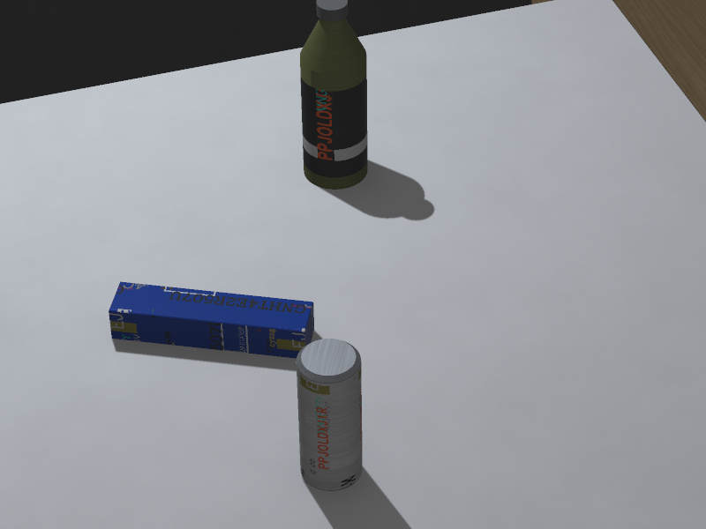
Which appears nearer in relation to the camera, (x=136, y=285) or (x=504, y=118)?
(x=136, y=285)

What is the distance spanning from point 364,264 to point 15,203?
14.29 inches

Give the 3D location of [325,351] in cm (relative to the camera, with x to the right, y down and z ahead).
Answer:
(-2.3, 7.1, 168.3)

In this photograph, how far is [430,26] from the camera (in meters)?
2.291

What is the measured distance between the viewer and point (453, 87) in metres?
2.199

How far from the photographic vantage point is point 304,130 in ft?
6.708

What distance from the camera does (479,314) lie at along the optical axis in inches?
75.52

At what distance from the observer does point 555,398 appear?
183.0cm

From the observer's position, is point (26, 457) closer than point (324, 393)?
No

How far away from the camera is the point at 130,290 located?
6.220ft

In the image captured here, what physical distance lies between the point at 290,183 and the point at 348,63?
160 millimetres

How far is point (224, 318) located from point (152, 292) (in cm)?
7.8

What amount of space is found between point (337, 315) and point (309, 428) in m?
0.236

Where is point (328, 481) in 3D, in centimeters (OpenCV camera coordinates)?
(-2.0, 18.3, 173.4)

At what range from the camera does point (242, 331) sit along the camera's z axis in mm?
1863

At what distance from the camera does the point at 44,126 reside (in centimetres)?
215.4
